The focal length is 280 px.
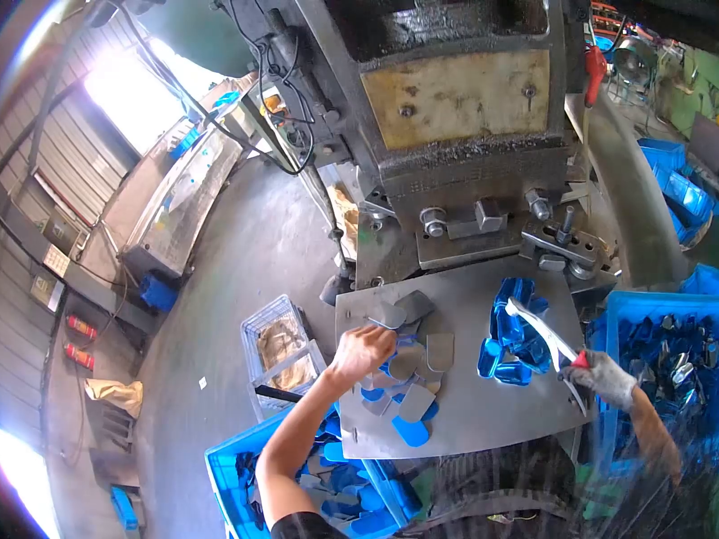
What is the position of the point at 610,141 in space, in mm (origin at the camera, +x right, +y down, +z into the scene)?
(1475, -807, 1011)

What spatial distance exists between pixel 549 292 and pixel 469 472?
16.69 inches

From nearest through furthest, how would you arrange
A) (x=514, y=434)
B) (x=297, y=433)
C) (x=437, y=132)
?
(x=437, y=132) → (x=297, y=433) → (x=514, y=434)

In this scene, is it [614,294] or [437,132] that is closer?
[437,132]

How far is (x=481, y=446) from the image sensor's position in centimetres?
36.1

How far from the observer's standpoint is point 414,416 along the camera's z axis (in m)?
0.418

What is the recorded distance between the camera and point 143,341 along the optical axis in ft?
7.406

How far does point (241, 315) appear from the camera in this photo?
1.962 meters

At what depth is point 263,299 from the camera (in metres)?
1.901

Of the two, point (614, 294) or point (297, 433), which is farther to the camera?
point (614, 294)

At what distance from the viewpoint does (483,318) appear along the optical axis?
1.498ft

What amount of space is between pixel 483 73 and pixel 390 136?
0.127 meters

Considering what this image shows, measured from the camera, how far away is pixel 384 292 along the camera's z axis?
566 mm

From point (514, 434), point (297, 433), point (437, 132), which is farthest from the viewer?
point (514, 434)

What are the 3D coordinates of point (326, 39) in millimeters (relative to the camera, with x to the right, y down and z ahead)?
(-38, -216, 192)

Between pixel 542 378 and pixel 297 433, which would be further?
pixel 542 378

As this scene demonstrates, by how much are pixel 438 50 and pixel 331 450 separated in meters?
0.717

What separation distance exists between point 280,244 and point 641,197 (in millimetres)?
2557

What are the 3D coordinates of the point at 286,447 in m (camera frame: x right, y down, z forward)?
(-0.104, 0.234, 0.306)

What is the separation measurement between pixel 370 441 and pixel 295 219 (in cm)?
205.1

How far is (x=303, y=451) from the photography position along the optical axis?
1.029ft

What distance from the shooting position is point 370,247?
0.641 metres

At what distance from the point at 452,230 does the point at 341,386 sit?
0.347 metres
